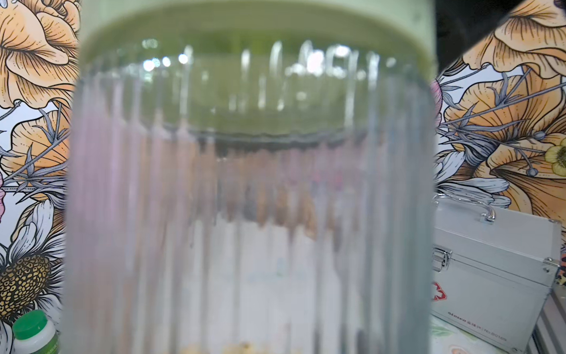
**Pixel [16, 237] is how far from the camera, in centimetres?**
Roughly 37.6 centimetres from the viewpoint.

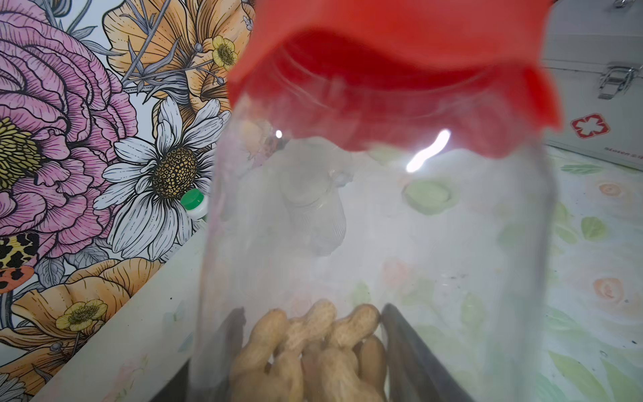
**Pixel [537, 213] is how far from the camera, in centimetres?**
Roughly 32.7 centimetres from the viewpoint.

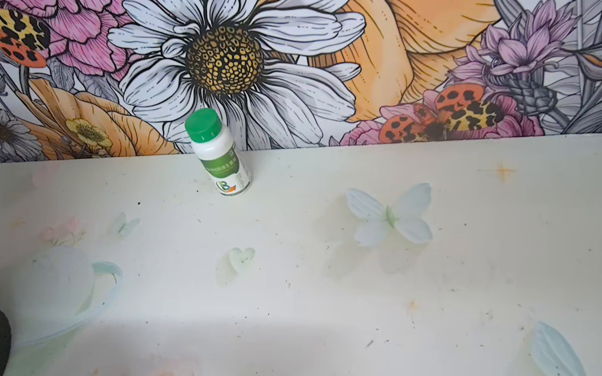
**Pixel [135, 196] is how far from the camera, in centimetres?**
Roughly 51.0 centimetres from the viewpoint.

